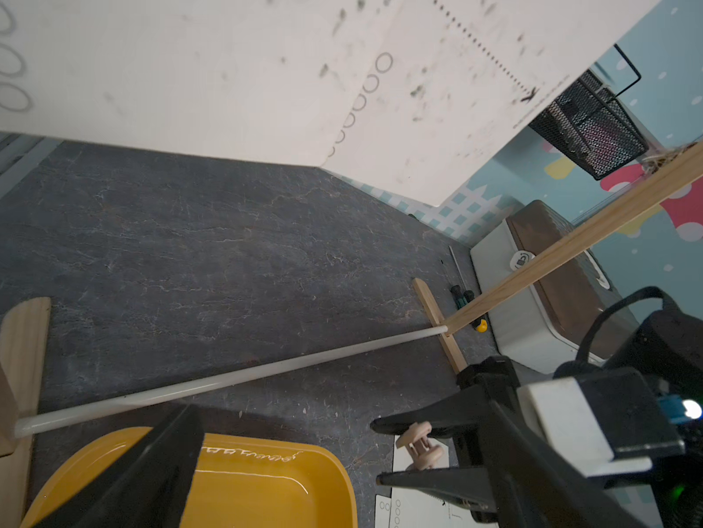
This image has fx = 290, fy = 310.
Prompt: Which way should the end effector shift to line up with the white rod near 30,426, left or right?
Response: Left

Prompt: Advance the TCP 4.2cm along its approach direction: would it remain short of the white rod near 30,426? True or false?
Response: True

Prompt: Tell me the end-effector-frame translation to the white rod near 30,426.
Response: 25.1cm left / 13.7cm down / 9.4cm forward

